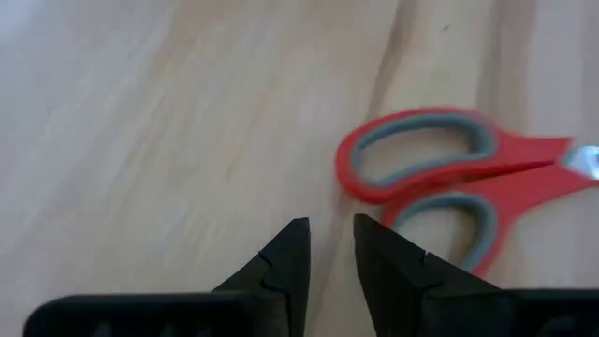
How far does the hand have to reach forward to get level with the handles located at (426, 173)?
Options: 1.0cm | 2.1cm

2.1cm

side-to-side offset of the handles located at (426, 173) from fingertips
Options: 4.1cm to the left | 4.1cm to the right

4.1cm to the right

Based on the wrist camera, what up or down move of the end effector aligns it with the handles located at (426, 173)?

1.2cm up

